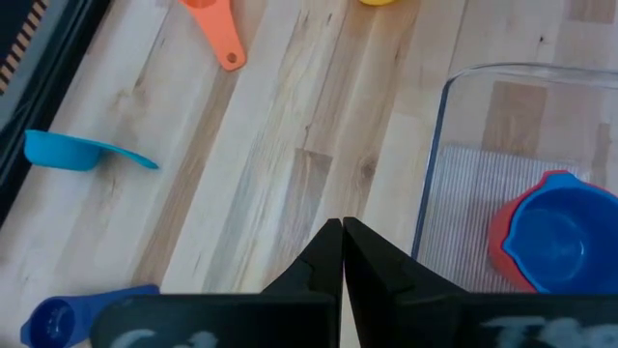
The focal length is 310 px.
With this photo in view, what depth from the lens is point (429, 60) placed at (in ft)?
1.05

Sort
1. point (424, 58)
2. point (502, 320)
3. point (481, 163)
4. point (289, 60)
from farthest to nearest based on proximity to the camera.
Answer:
point (289, 60) > point (424, 58) > point (481, 163) > point (502, 320)

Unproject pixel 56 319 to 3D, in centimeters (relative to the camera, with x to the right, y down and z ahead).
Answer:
(-26.2, 14.5, 31.7)

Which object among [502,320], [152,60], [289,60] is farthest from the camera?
[152,60]

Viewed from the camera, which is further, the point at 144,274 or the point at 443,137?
the point at 144,274

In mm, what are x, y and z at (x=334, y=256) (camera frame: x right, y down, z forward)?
(5, 19, 74)

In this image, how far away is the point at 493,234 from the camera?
24.7 centimetres

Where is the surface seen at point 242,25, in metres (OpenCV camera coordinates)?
(-0.083, -0.182, 0.373)

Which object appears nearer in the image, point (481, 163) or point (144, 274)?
point (481, 163)

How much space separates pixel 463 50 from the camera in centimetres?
31.4

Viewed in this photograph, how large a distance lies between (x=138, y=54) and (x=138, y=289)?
0.28 metres

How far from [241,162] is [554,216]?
0.934ft

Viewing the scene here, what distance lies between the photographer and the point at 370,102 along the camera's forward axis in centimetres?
32.0

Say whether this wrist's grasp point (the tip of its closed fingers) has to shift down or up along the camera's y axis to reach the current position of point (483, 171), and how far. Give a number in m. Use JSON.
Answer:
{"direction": "up", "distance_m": 0.024}

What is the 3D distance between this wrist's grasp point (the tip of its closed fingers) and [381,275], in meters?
0.04

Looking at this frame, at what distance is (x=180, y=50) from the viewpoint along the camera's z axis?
0.38 meters

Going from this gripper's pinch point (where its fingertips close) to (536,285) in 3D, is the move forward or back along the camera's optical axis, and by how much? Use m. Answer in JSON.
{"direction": "forward", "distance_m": 0.092}

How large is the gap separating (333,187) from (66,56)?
38.3cm

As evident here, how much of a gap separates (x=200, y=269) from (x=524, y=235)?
294 millimetres

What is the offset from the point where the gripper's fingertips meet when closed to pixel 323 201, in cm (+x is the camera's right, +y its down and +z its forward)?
(0.1, 0.4, 19.5)

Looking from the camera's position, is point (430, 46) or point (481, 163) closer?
point (481, 163)

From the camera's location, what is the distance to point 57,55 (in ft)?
1.29

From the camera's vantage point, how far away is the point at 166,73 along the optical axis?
37.7 centimetres

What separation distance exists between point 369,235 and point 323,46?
0.30 meters

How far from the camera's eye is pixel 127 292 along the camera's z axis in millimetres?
306

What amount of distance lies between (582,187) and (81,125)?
0.50 metres

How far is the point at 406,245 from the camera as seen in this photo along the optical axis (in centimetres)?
28.2
